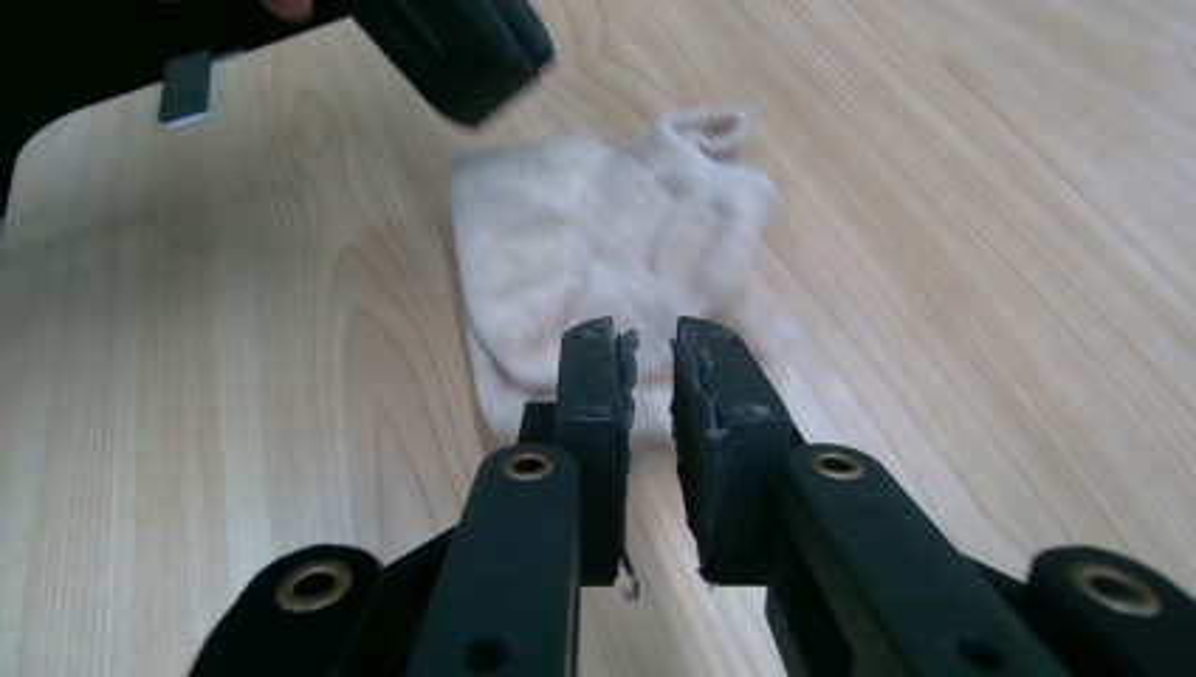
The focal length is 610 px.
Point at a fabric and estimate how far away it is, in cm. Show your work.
Location: (607, 232)
Edge pixels: (467, 303), (752, 264)
Apparent size = √((752 - 467)² + (303 - 264)²) = 288 px
Actual size ≈ 8.5 cm
Distance from the camera = focal length × actual size / apparent size = 610 × 8.5 / 288 = 18.0 cm
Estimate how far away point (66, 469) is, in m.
0.17
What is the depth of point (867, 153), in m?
0.20
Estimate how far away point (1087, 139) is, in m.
0.19
